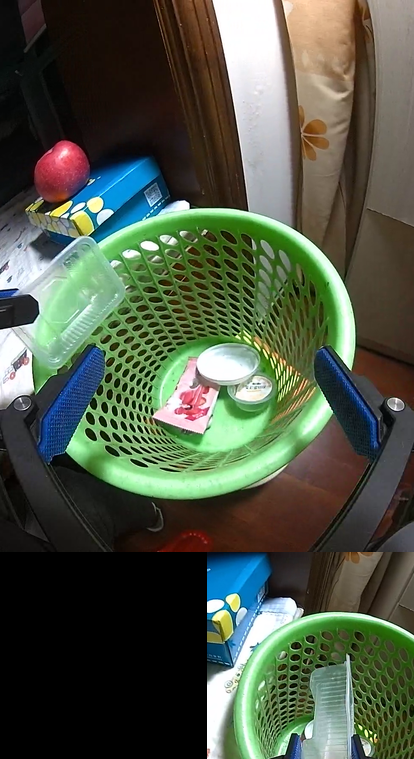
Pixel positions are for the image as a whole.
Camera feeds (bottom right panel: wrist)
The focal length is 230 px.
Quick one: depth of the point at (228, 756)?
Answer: It's roughly 0.201 m from the lens.
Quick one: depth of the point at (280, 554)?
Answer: It's roughly 0.308 m from the lens.
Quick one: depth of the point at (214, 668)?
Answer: It's roughly 0.268 m from the lens.
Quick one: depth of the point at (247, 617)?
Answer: It's roughly 0.289 m from the lens.
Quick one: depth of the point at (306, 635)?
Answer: It's roughly 0.269 m from the lens.
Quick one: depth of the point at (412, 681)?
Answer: It's roughly 0.304 m from the lens.
